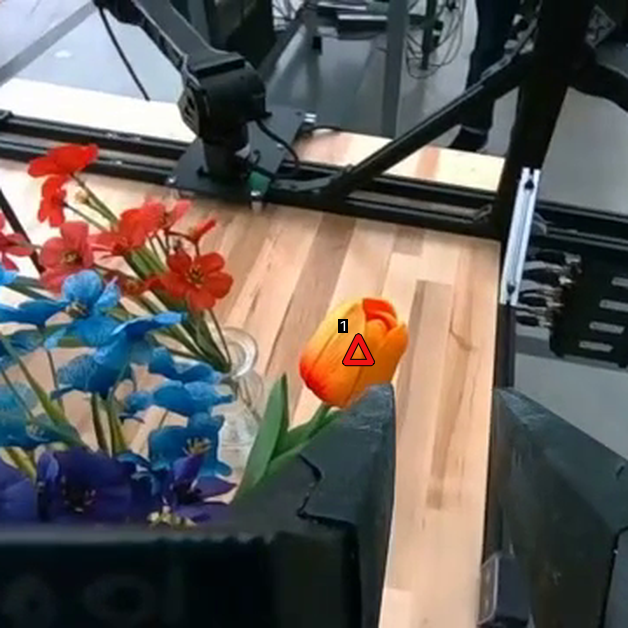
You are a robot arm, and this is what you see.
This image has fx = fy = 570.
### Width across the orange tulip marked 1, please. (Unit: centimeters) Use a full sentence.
The real-world width of the orange tulip marked 1 is close to 4.2 cm.

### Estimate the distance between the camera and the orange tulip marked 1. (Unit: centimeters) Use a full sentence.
The orange tulip marked 1 lies at roughly 19.6 cm from the camera.

